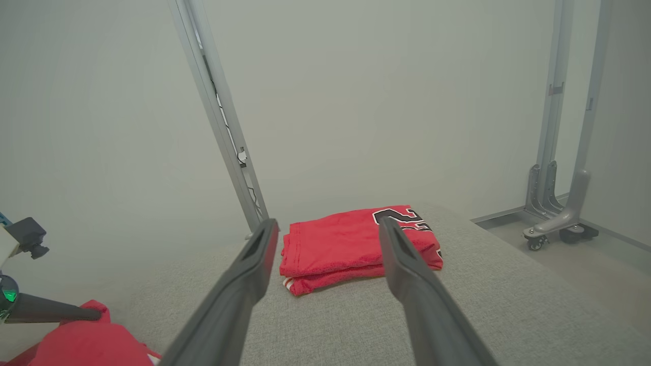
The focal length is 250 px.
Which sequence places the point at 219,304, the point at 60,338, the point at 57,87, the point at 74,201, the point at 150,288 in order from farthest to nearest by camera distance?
the point at 74,201, the point at 57,87, the point at 150,288, the point at 60,338, the point at 219,304

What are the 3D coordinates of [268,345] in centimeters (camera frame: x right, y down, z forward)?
(-5.6, 16.4, 25.4)

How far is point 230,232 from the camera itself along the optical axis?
0.789 m

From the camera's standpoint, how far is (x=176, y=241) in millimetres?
767

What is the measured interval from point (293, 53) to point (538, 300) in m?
0.693

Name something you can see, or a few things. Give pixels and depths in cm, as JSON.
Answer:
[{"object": "metal post", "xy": [218, 112], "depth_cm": 67.9}, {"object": "pale wall", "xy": [356, 102], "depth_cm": 73.4}]

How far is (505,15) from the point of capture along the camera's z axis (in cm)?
71.5

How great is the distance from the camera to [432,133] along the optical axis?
0.803m

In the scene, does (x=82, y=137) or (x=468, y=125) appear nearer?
(x=82, y=137)

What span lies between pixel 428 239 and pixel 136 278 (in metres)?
0.483

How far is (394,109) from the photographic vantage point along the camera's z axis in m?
0.758

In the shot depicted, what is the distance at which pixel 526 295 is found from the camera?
26.4cm

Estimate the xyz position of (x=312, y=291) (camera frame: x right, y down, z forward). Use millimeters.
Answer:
(-15, 133, 313)

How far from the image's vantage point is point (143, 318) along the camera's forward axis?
12.67 inches

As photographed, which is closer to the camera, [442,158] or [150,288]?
[150,288]

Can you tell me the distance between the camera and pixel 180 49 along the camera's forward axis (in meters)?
0.611

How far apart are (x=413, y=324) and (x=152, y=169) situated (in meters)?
0.796

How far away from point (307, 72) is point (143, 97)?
42.6 centimetres
